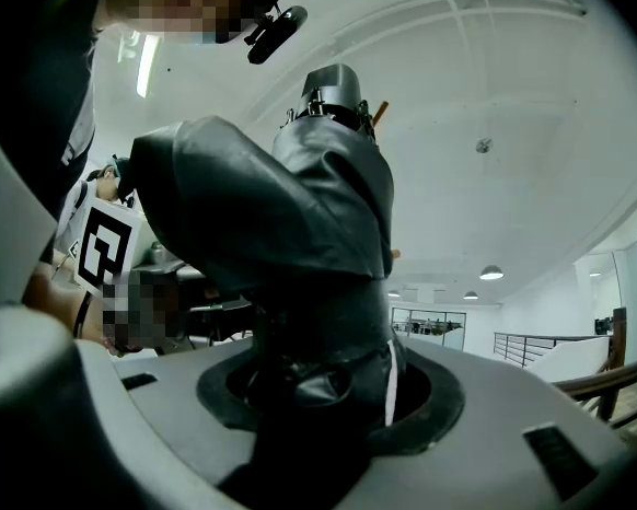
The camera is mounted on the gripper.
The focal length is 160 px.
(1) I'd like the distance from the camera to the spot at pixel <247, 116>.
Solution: I'd estimate 187.7 cm.
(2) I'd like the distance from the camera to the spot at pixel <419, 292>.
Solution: I'd estimate 550.3 cm.
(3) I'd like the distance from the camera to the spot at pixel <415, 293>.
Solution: I'd estimate 564.3 cm.
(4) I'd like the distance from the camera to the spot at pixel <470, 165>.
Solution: I'd estimate 176.7 cm.
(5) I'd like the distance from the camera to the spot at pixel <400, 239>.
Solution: I'd estimate 426.7 cm.
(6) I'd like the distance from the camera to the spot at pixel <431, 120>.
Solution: I'd estimate 148.0 cm.
